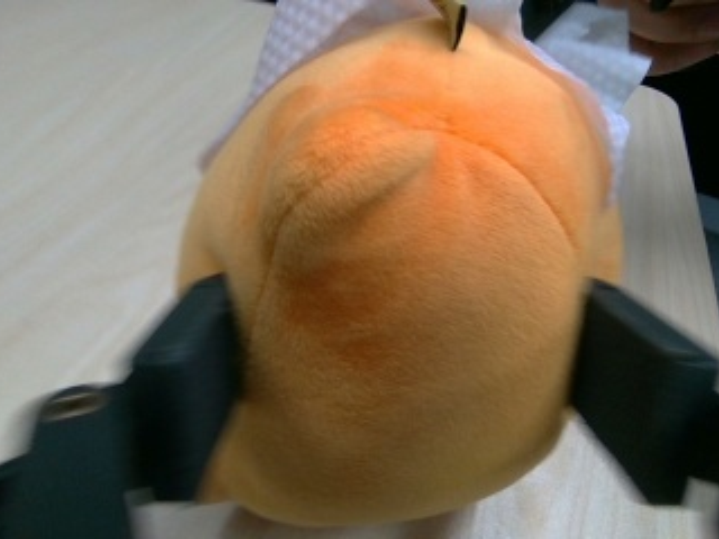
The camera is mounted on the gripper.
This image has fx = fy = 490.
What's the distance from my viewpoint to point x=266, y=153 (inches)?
Approximately 3.2 in.

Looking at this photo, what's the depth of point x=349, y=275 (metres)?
Somewhere near 0.074 m.

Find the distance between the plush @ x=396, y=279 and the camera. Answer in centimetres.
Roughly 7.3 cm.

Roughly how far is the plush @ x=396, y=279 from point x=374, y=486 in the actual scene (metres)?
Best guess: 0.036 m.

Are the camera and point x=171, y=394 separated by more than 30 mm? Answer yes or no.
yes

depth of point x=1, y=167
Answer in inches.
The depth is 9.6 in.

